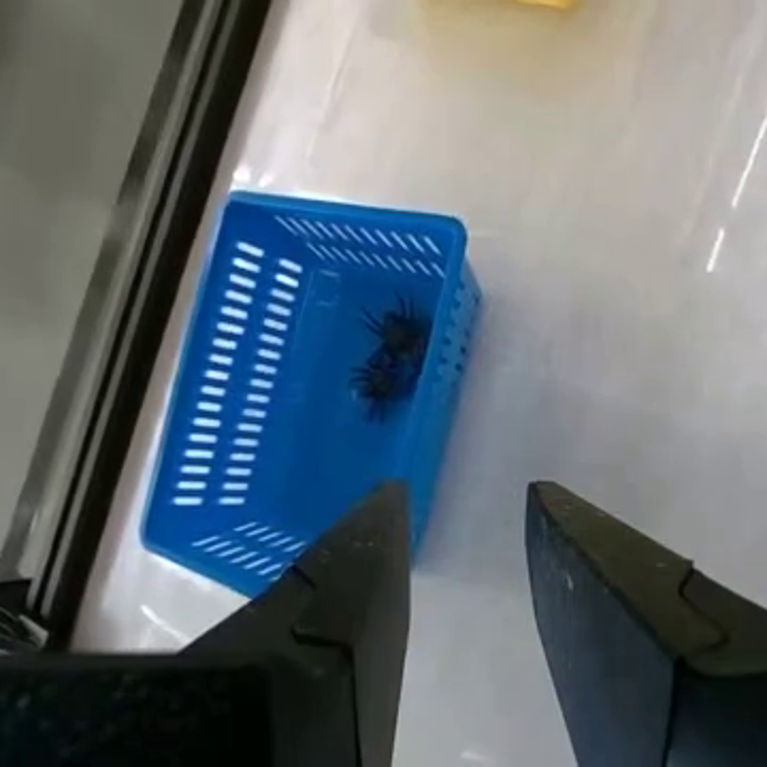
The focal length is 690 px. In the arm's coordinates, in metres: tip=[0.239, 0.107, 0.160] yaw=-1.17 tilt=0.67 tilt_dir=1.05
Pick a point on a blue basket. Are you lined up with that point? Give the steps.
Blue basket: pixel (280, 448)
Going straight down, the gripper lands at: (631, 509)
Gap right in the picture ~ -0.156 m
Gap up in the picture ~ 0.029 m
Picture right, in the arm's axes = (cos(yaw), sin(yaw)) = (cos(-1.17), sin(-1.17)) = (0.390, -0.921)
Picture up, in the arm's axes = (-sin(yaw), cos(yaw)) = (0.921, 0.390)
Move = gap right * picture right + gap up * picture up = -0.156 * (0.390, -0.921) + 0.029 * (0.921, 0.390) = (-0.034, 0.155) m
New position = tip + move = (0.239, 0.107) + (-0.034, 0.155) = (0.205, 0.262) m
Length of the move = sqrt((-0.034)**2 + 0.155**2) = 0.159 m
Lined up (within 0.02 m)? 0.159 >= 0.02, so no
